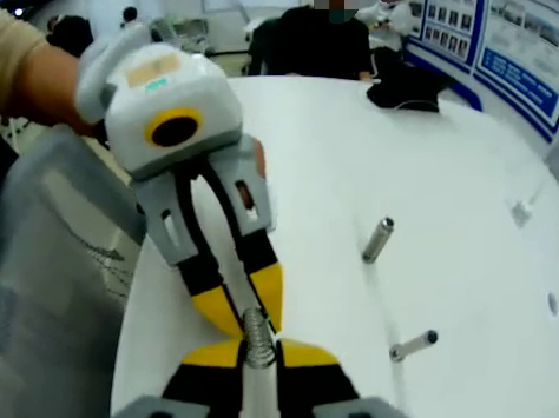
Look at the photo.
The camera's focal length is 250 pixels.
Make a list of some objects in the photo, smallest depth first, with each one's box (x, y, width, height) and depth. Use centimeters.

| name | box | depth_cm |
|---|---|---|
| white plastic object | [105, 44, 137, 129] | 8.6 |
| metal cylinder | [389, 330, 50, 33] | 16.7 |
| metal cylinder | [362, 217, 32, 47] | 19.4 |

